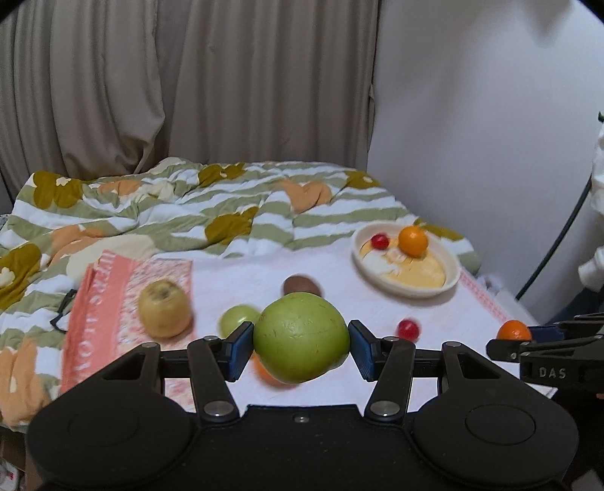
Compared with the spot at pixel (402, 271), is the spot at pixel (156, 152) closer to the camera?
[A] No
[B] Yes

A

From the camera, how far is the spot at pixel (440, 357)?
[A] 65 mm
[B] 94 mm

B

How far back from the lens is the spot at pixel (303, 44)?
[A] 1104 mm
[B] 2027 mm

A

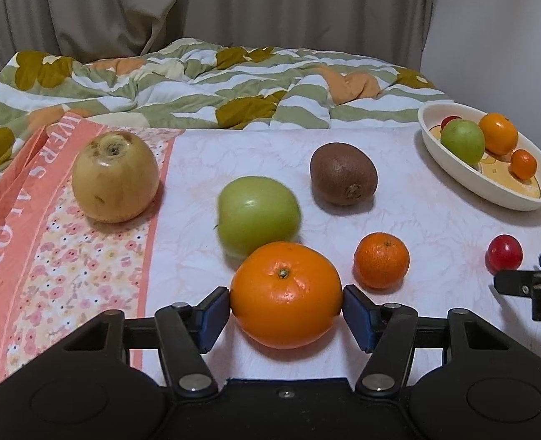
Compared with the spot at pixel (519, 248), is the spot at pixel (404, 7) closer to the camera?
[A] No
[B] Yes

A

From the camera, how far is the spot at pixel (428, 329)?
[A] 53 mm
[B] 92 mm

B

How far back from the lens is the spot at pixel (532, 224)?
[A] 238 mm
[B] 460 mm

A

